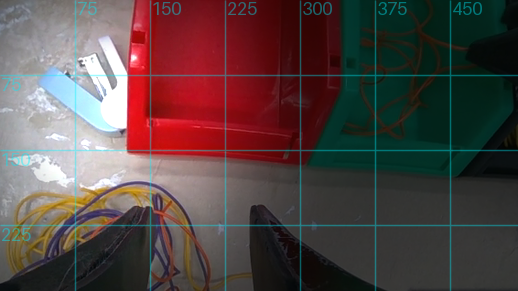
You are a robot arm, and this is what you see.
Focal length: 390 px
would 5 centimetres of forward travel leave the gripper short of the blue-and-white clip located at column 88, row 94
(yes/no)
Yes
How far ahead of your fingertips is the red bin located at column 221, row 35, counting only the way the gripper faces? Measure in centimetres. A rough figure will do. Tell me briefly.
About 19 centimetres.
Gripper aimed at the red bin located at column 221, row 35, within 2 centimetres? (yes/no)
No
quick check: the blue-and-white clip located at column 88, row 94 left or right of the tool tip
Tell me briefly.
Left!
